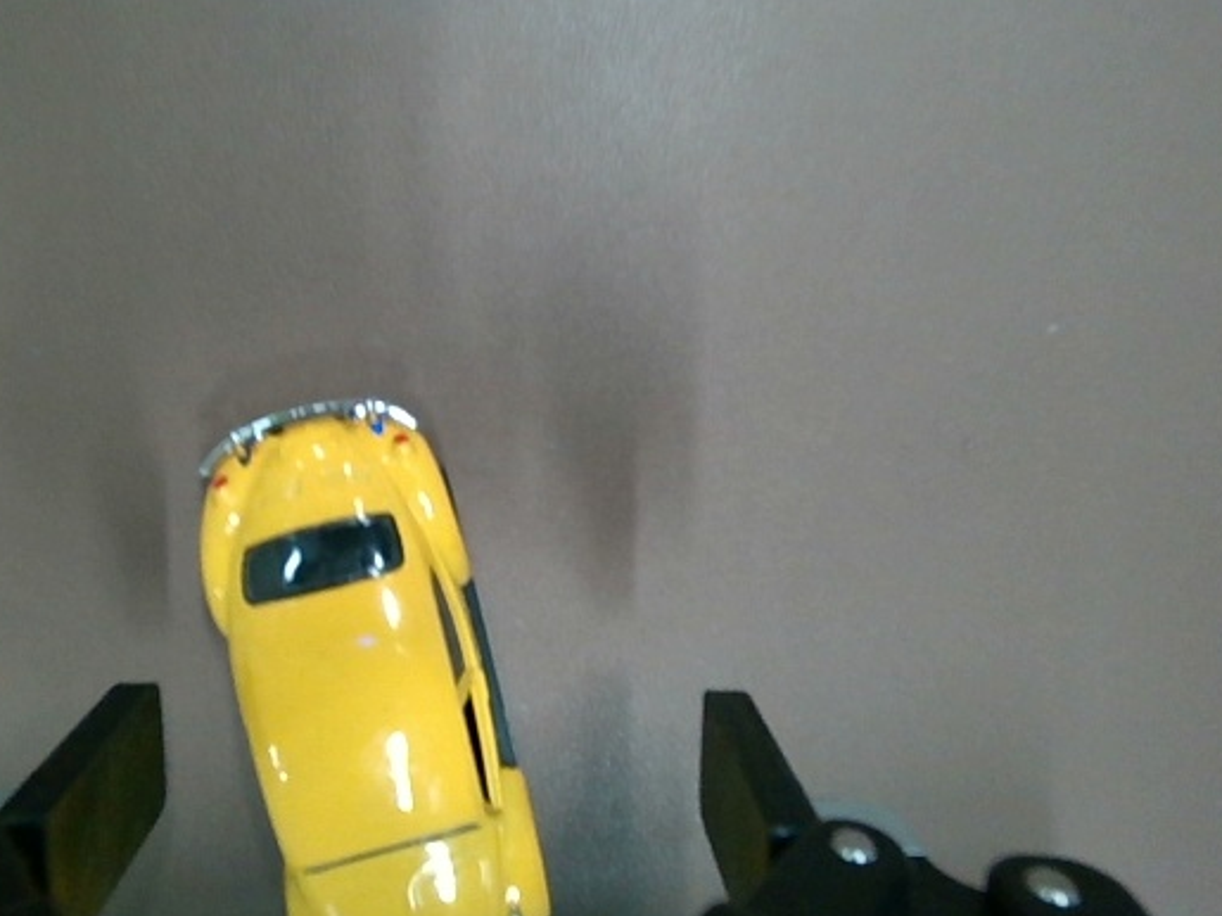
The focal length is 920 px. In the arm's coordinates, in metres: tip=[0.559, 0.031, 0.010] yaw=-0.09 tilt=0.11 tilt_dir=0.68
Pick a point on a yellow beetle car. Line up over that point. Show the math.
Yellow beetle car: pixel (366, 696)
Going straight down, the gripper lands at: (441, 710)
Gap right in the picture ≈ -0.012 m
Gap up in the picture ≈ 0.009 m
Picture right, in the arm's axes = (cos(yaw), sin(yaw)) = (cos(-0.09), sin(-0.09)) = (0.996, -0.090)
Picture up, in the arm's axes = (-sin(yaw), cos(yaw)) = (0.090, 0.996)
Move = gap right × picture right + gap up × picture up = -0.012 × (0.996, -0.090) + 0.009 × (0.090, 0.996) = (-0.011, 0.010) m
Goal = tip + move = (0.559, 0.031) + (-0.011, 0.010) = (0.548, 0.041) m
Distance to move = √((-0.011)² + 0.010²) = 0.015 m
Lined up already (within 0.02 m)? 0.015 < 0.02, so yes
